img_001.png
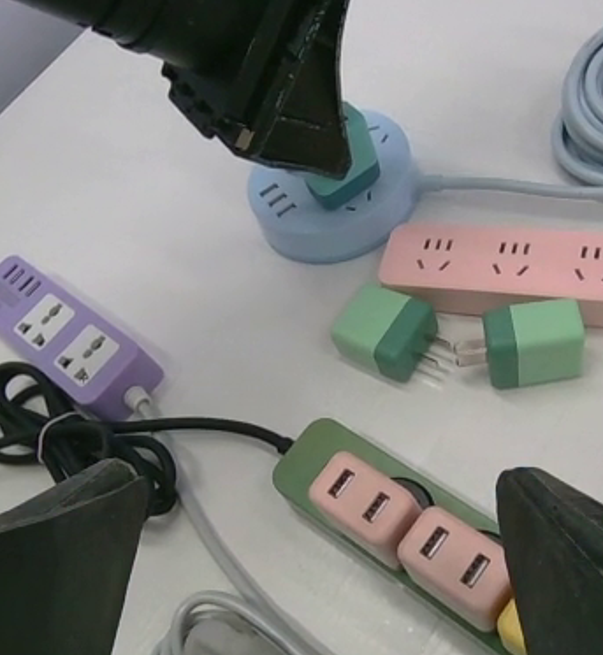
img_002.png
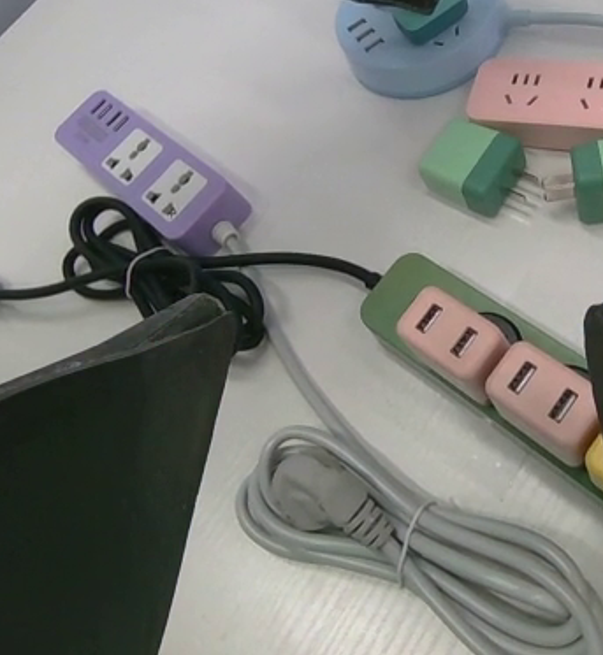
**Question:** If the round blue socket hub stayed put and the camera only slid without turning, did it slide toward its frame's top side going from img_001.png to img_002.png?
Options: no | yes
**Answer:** no

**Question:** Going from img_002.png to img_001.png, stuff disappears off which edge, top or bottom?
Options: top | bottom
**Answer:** bottom

